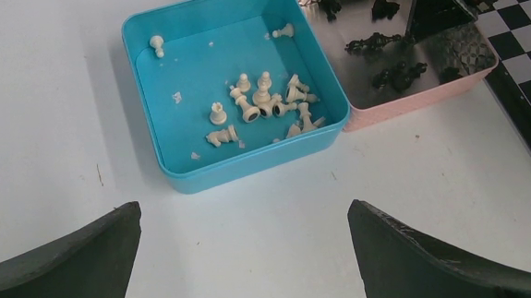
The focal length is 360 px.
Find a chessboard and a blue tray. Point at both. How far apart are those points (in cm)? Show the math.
Chessboard: at (512, 27), depth ≈ 42.0 cm
Blue tray: at (214, 34), depth ≈ 42.4 cm
Difference in the image plane ≈ 35.0 cm
Depth difference = 42.4 − 42.0 = 0.4 cm
Total distance = √(difference in the image plane² + depth difference²) = √(35.0² + 0.4²) = 35.0 cm
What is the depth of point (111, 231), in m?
0.115
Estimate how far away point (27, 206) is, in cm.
35.7
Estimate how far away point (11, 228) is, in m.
0.349
